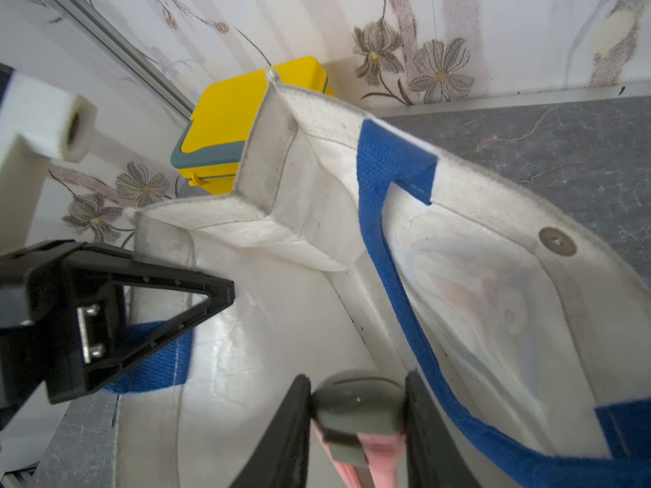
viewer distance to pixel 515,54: 35.2 cm
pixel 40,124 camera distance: 14.4 cm
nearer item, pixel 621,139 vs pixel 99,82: pixel 621,139
